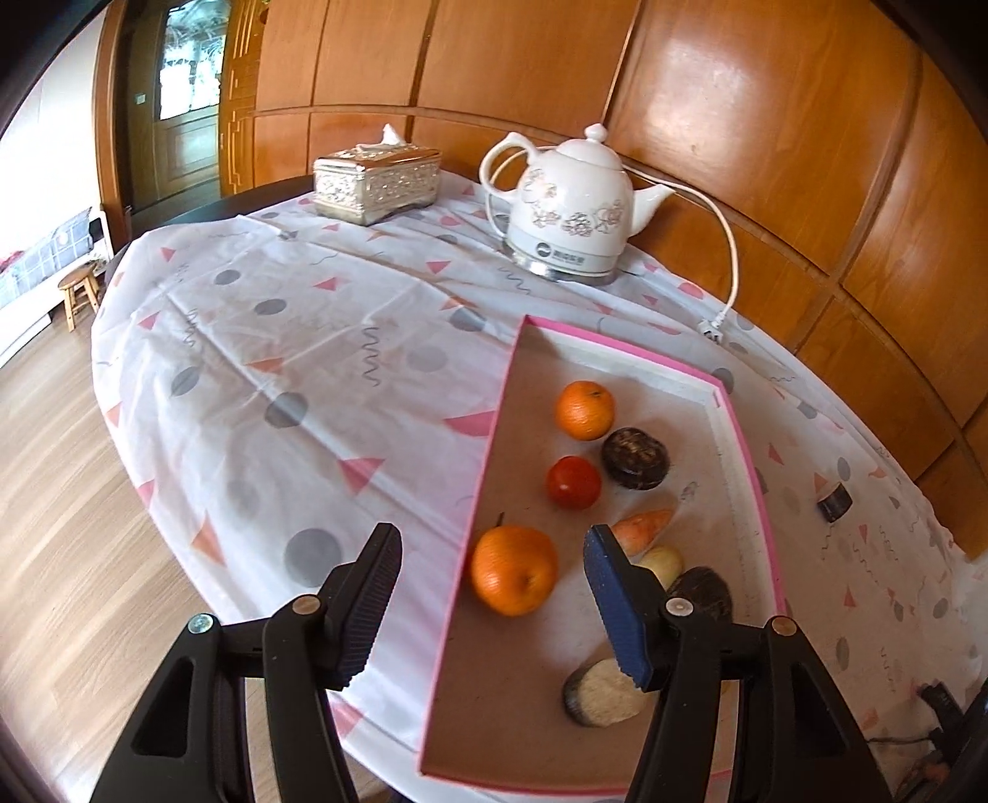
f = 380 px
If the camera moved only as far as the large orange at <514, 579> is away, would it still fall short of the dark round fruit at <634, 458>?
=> Yes.
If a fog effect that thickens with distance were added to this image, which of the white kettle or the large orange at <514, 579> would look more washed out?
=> The white kettle.
